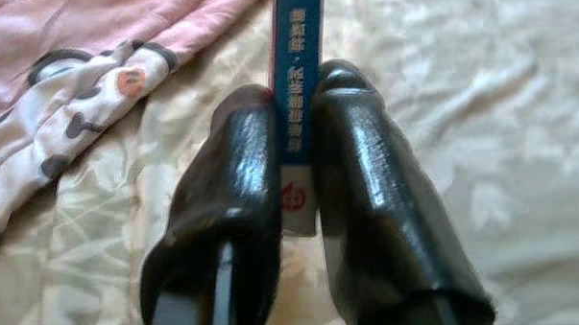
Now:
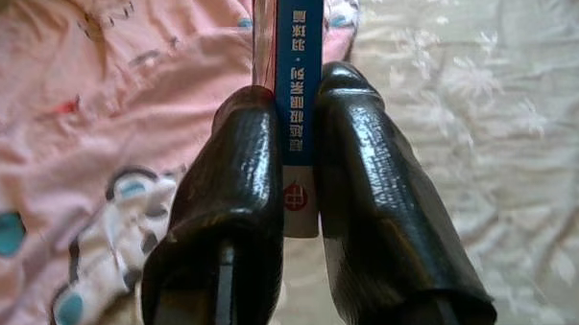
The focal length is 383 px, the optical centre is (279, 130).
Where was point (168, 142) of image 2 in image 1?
[106, 18]
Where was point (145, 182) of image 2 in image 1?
[77, 64]
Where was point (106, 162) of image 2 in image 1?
[24, 43]
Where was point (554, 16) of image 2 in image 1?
out of view
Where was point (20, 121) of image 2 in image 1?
out of view
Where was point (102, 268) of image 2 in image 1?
[16, 160]
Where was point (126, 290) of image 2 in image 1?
[44, 179]
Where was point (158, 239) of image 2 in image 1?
[87, 119]
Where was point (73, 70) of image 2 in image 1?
out of view
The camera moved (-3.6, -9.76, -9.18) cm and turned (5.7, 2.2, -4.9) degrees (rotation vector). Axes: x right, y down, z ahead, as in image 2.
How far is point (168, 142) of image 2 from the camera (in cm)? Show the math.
In image 1: (106, 18)
Lens distortion: small
Corrected for the turn = (106, 18) rotated by (-5.7, -2.2, 4.9) degrees = (101, 42)
Shift in y = 42 - 142 = -100 px
Pixels from centre = 42 - 130 = -88 px
Depth = (focal length * move down - pixels from centre * move ahead) / shift = (383 * (-9.76) - (-88) * (-9.18)) / (-100) = (-3738.08 - 807.84) / (-100) = -4545.92 / (-100) = 45.5 cm
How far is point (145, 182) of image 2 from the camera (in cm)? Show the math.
In image 1: (77, 64)
Lens distortion: small
Corrected for the turn = (77, 64) rotated by (-5.7, -2.2, 4.9) degrees = (66, 84)
Shift in y = 84 - 182 = -98 px
Pixels from centre = 84 - 130 = -46 px
Depth = (focal length * move down - pixels from centre * move ahead) / shift = (383 * (-9.76) - (-46) * (-9.18)) / (-98) = (-3738.08 - 422.28) / (-98) = -4160.36 / (-98) = 42.5 cm
